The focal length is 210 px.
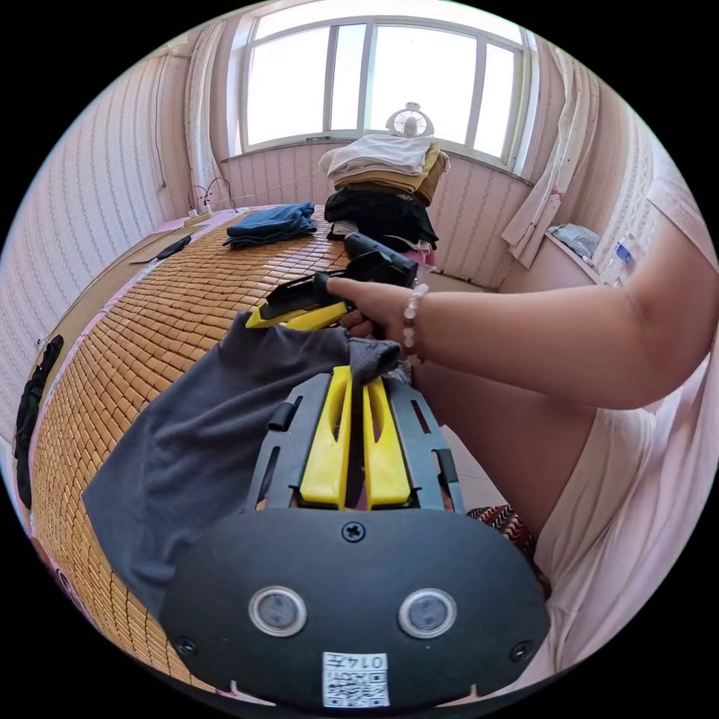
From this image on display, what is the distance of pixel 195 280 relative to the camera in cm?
46.0

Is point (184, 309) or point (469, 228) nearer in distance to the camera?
point (184, 309)

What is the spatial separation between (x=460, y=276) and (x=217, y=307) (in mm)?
1803

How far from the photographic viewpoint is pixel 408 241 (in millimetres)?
548

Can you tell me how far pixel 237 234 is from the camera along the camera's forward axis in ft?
1.745

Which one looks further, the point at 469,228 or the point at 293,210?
the point at 469,228

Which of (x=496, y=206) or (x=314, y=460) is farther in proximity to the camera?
(x=496, y=206)

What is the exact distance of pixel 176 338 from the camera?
0.331 meters

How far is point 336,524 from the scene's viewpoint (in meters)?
0.047

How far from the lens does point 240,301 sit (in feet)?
1.286

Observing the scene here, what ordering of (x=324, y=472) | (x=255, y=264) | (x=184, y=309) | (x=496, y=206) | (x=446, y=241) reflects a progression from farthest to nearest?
(x=446, y=241)
(x=496, y=206)
(x=255, y=264)
(x=184, y=309)
(x=324, y=472)

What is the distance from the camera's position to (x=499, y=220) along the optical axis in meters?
1.104

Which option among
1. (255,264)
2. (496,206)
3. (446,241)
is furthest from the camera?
(446,241)

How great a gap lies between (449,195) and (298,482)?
1.737 metres

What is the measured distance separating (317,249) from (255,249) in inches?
8.36

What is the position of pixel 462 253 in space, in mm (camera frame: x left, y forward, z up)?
(-809, 1427, 905)

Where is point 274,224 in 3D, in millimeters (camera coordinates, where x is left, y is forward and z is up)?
(272, 539, 447)

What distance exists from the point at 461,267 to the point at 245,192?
2.034m

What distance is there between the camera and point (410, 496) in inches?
2.45

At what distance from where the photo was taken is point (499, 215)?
1.071 m

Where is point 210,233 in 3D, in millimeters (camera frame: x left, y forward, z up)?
(721, 725, 636)

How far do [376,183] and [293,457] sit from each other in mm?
606

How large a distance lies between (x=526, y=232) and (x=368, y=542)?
169.9 cm
